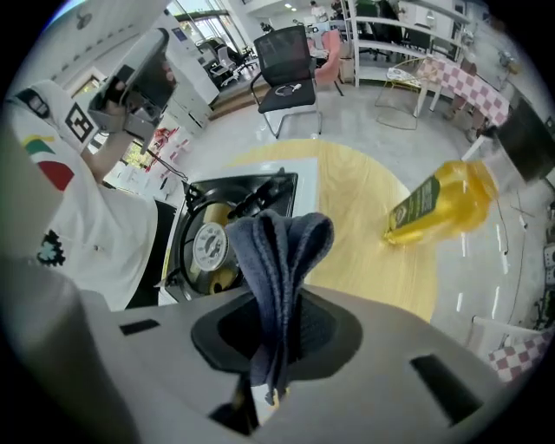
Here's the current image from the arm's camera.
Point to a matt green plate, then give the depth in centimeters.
not found
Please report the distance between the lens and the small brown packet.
no small brown packet in view
